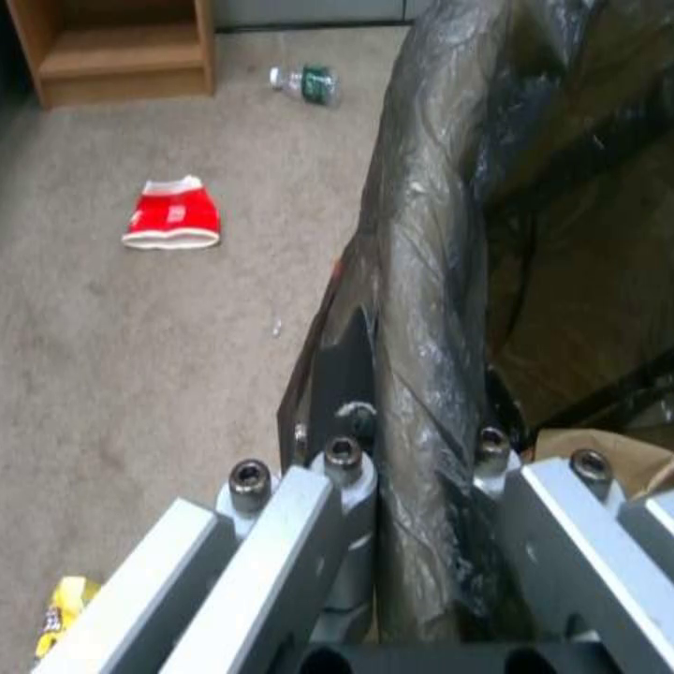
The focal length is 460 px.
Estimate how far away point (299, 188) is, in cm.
86.1
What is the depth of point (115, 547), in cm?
48.7
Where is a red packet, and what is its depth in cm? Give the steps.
Position in the image: (174, 218)
Edges: (134, 212), (217, 212)
Size in pixels = 217 - 134 = 83 px
True size ≈ 14.3 cm
Distance = focal length × true size / size in pixels = 460 × 14.3 / 83 = 79.3 cm
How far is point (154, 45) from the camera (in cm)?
107.6
